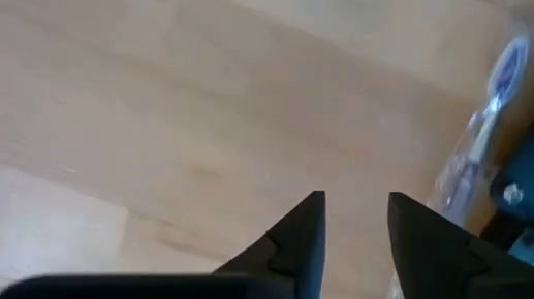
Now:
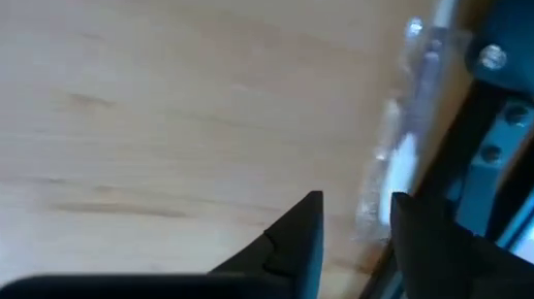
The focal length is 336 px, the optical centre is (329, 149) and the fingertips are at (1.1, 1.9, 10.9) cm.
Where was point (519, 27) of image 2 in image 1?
out of view
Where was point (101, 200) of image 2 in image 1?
[192, 242]
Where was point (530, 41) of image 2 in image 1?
out of view
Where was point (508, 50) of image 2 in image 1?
[525, 190]
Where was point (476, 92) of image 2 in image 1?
[499, 217]
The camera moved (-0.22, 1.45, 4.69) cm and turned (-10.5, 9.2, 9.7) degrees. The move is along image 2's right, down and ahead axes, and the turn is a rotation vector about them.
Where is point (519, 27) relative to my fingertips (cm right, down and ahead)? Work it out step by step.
Same point in image 1: out of view, so can't triangulate
Depth: about 13.1 cm
Right of the camera = (x - centre x) * depth / focal length = (519 - 329) * 13.1 / 336 = 7.4 cm
Down from the camera = (y - centre y) * depth / focal length = (27 - 149) * 13.1 / 336 = -4.8 cm
Offset = (right, down, depth) - fingertips = (7.4, -4.8, 13.1) - (1.1, 1.9, 10.9) = (6.3, -6.7, 2.2) cm
Is that point where the fingertips would close? no
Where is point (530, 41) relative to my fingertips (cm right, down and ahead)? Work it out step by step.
Same point in image 1: out of view, so can't triangulate
Depth: about 13.4 cm
Right of the camera = (x - centre x) * depth / focal length = (530 - 329) * 13.4 / 336 = 8.0 cm
Down from the camera = (y - centre y) * depth / focal length = (41 - 149) * 13.4 / 336 = -4.3 cm
Offset = (right, down, depth) - fingertips = (8.0, -4.3, 13.4) - (1.1, 1.9, 10.9) = (6.9, -6.2, 2.5) cm
Is that point where the fingertips would close? no
